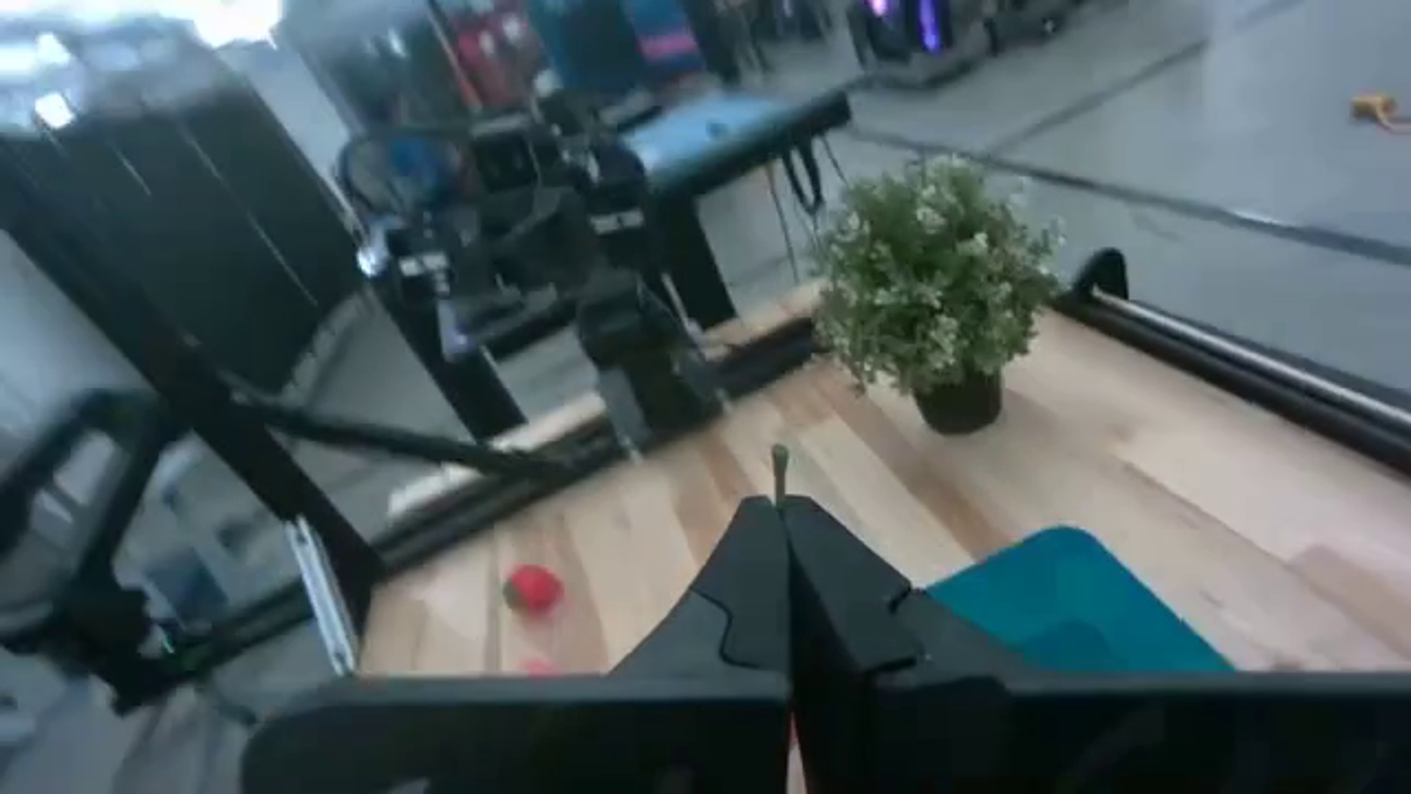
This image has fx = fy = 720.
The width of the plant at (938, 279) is 153 millimeters.
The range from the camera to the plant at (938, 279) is 475 millimeters.
